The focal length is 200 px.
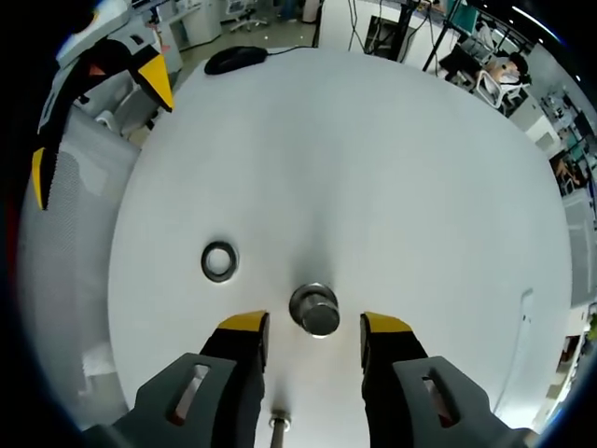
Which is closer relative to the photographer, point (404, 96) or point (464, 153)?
point (464, 153)

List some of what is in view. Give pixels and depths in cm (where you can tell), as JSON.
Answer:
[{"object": "dark mouse", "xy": [238, 58]}, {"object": "large bolt", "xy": [314, 311], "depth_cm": 8.6}]

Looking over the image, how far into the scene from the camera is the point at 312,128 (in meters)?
0.197

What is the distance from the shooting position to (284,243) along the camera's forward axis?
0.532 feet

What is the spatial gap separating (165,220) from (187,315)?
3.82 inches

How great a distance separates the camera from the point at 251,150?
187 mm

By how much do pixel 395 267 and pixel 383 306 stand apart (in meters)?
0.035

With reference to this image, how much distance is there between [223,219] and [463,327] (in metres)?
0.267

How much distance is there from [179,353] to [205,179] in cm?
17.5

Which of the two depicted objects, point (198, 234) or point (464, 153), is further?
point (464, 153)

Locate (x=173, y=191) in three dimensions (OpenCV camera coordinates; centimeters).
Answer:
(-14.2, -3.9, 17.4)

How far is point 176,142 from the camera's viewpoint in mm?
193

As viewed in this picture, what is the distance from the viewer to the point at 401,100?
222 mm

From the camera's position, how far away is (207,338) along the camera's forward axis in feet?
0.449

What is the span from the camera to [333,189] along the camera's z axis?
0.177 metres

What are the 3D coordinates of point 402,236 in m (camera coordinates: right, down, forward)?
(0.087, 0.008, 0.166)

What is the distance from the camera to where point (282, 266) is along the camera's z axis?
0.157 m

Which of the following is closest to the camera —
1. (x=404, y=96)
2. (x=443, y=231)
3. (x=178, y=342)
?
(x=178, y=342)
